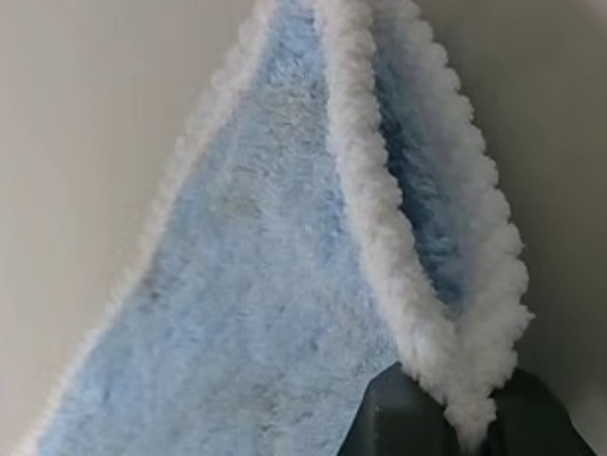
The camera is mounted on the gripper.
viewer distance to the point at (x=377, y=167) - 9 cm
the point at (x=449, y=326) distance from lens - 8 cm
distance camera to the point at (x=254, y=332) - 13 cm
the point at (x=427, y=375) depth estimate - 8 cm
